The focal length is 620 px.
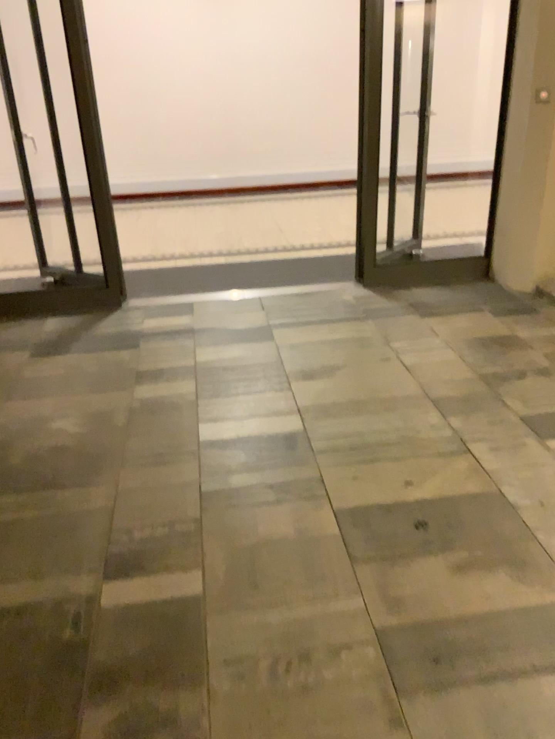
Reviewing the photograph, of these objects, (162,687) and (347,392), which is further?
(347,392)

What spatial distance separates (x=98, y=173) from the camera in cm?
388

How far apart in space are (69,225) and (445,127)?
2859 mm

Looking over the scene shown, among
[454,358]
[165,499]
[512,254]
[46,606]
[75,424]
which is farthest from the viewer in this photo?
[512,254]

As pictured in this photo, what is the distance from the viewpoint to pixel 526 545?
1971mm

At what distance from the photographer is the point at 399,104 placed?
4.71 metres

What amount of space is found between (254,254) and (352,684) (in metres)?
3.83

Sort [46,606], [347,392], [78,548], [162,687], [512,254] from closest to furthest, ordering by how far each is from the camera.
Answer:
[162,687], [46,606], [78,548], [347,392], [512,254]

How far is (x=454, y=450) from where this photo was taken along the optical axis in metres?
2.47

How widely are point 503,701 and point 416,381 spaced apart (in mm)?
1696

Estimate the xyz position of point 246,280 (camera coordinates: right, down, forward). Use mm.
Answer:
(-223, -595, 4520)

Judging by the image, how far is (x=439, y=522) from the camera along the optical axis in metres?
2.08

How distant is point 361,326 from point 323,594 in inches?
83.5

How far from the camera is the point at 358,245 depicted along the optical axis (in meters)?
4.38

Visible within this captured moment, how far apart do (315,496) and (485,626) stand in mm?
731

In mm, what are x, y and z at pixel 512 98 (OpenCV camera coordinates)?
(1388, -1555, 3652)

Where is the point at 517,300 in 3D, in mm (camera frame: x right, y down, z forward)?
(1550, -394, 3979)

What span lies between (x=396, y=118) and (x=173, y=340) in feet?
8.12

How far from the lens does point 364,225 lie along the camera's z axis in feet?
14.4

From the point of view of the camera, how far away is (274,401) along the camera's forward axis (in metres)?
2.90

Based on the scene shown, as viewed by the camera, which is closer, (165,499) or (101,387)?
(165,499)

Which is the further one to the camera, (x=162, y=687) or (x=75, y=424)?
(x=75, y=424)

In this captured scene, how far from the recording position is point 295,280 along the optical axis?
14.8 ft
